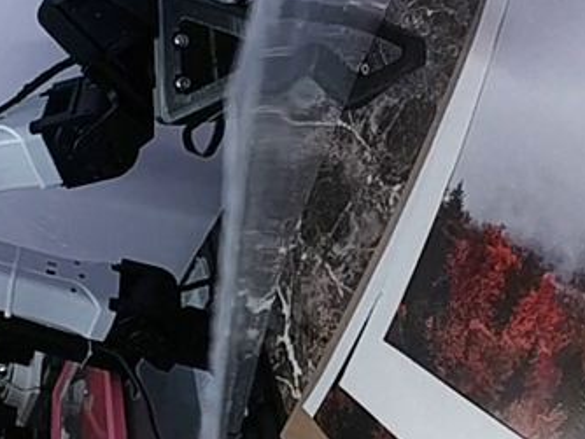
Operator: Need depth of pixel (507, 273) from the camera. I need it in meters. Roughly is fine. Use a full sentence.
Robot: From the lens, pixel (507, 273) is about 0.36 m away.
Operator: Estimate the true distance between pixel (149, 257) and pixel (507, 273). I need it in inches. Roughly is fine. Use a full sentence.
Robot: A straight line from pixel (149, 257) to pixel (507, 273) would be 22 in long.
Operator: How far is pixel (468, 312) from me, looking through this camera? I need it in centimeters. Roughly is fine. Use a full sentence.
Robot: Along the camera's viewing axis, pixel (468, 312) is 37 cm out.
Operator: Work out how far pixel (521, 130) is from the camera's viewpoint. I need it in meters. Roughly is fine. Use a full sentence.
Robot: The camera is separated from pixel (521, 130) by 0.38 m.
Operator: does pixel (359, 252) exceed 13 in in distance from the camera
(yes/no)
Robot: yes
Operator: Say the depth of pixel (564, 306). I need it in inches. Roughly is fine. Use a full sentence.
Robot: In this image, the depth of pixel (564, 306) is roughly 12 in.
